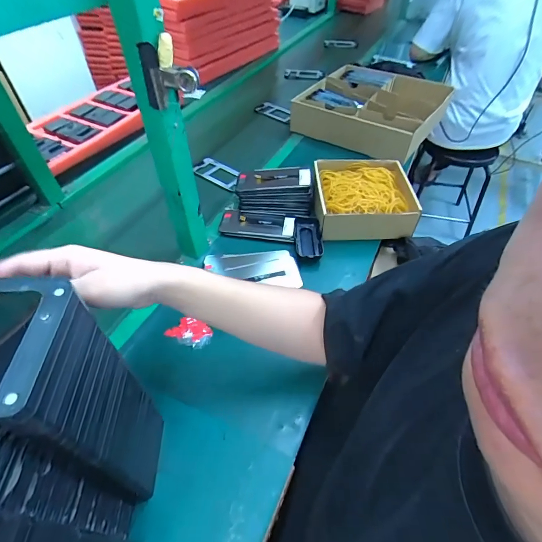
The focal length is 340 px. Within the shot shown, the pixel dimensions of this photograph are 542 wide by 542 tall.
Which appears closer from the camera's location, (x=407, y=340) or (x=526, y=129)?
(x=407, y=340)

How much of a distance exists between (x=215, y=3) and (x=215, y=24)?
0.255 ft

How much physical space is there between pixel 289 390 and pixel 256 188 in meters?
0.418

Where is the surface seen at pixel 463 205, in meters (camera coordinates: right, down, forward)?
(1.149, -0.390, 2.037)

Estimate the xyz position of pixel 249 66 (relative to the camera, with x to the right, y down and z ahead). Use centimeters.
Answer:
(-9.5, -91.3, 152.3)

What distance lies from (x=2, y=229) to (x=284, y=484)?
75.4cm

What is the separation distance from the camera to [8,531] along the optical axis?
0.585 feet

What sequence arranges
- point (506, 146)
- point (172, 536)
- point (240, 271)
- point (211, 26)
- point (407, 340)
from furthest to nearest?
1. point (506, 146)
2. point (211, 26)
3. point (240, 271)
4. point (172, 536)
5. point (407, 340)

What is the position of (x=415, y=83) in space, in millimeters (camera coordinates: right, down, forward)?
(443, -576, 1050)

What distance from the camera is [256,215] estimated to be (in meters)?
0.744

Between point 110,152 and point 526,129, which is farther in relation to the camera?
point 526,129

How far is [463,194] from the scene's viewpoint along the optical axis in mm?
2040

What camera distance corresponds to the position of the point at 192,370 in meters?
0.516

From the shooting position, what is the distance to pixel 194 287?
37.0 centimetres

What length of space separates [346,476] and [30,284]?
332 millimetres

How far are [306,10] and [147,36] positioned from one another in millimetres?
2259

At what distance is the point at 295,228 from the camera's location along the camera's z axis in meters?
0.720

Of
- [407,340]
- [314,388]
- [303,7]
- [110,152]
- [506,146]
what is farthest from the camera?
[303,7]

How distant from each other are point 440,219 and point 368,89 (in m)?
1.035

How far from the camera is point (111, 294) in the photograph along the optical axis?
32.2 cm

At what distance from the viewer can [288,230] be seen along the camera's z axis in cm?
71.3

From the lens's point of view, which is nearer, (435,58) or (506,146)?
(435,58)

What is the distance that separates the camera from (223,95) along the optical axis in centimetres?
126.8
